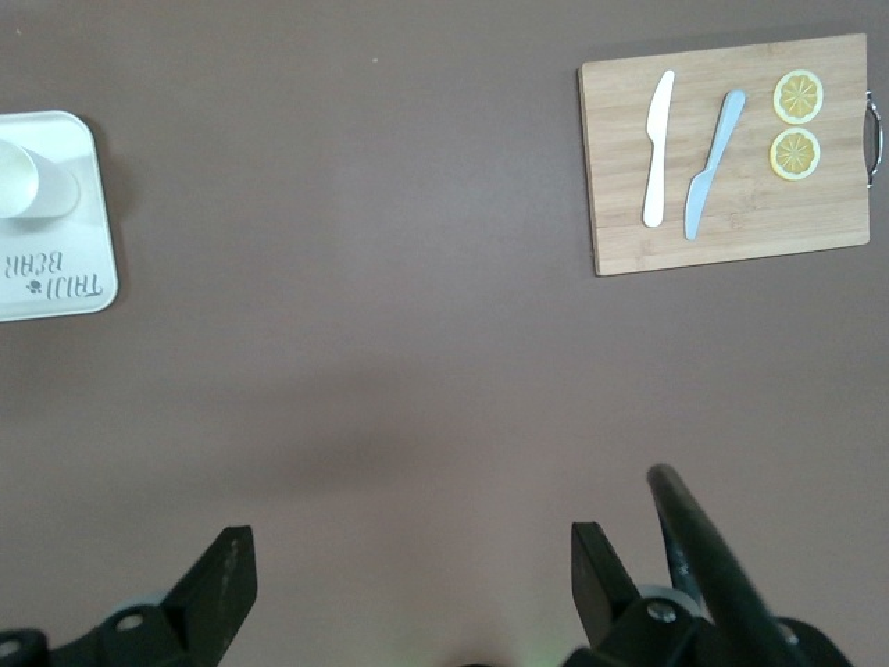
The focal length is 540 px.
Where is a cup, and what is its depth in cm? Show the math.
Position in the image: (38, 188)
Edge pixels: (39, 154), (39, 217)
Span in the image = 217 - 154 = 63 px
Physical span ≈ 6.5 cm
Distance = focal length · physical span / span in the image = 540 · 6.5 / 63 = 55.7 cm
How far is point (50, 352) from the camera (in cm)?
61.6
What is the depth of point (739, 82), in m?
0.60
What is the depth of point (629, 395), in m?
0.65
